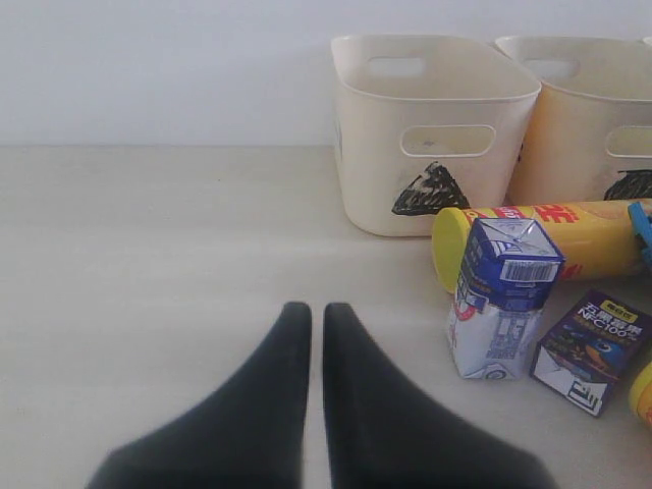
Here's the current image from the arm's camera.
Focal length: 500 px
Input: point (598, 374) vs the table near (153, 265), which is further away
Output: the table near (153, 265)
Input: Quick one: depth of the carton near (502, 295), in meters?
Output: about 0.308 meters
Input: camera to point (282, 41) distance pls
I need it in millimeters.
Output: about 618 millimeters
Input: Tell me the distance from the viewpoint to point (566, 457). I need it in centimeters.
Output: about 30.6 centimeters
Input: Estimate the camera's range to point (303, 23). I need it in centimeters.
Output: about 60.9 centimeters
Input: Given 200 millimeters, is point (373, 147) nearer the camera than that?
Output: nope
